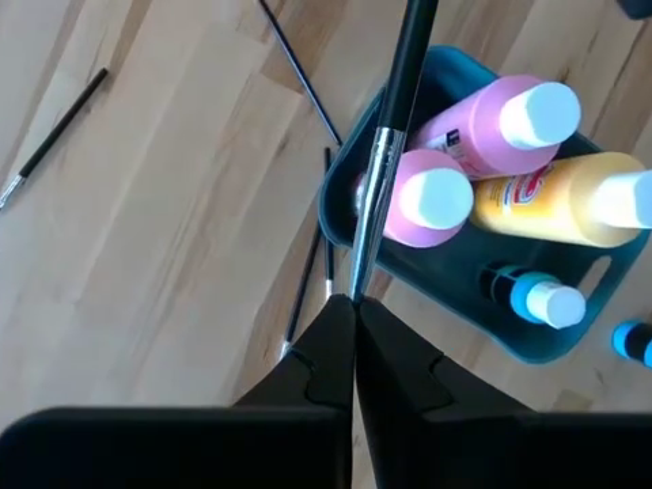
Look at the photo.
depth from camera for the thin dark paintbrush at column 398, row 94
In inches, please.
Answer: 4 in.
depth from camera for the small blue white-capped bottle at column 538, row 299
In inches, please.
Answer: 11 in.
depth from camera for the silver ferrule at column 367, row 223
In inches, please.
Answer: 4 in.
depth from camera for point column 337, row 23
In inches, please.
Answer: 13 in.
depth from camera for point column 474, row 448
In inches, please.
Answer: 2 in.
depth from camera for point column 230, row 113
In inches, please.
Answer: 13 in.
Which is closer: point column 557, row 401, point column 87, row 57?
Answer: Point column 87, row 57.
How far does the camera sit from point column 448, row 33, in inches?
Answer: 14 in.
